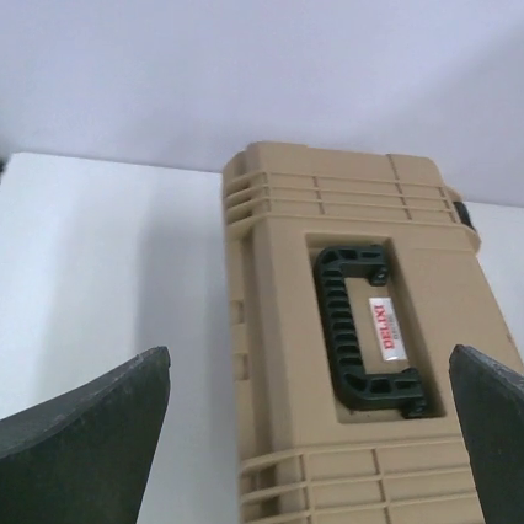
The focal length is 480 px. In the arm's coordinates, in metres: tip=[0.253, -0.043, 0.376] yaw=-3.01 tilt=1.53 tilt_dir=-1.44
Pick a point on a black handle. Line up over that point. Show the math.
Black handle: pixel (362, 390)
Where the gripper would land: (247, 519)
Gap right in the picture ≈ 0.071 m
Gap up in the picture ≈ 0.078 m
Picture right, in the arm's axes = (cos(yaw), sin(yaw)) = (cos(-3.01), sin(-3.01)) = (-0.991, -0.131)
Picture up, in the arm's axes = (-sin(yaw), cos(yaw)) = (0.131, -0.991)
Move = gap right × picture right + gap up × picture up = 0.071 × (-0.991, -0.131) + 0.078 × (0.131, -0.991) = (-0.060, -0.087) m
Target = tip + move = (0.253, -0.043) + (-0.060, -0.087) = (0.193, -0.130) m
Distance to move = √((-0.060)² + (-0.087)²) = 0.106 m
Already lined up (within 0.02 m)? 0.106 ≥ 0.02, so no
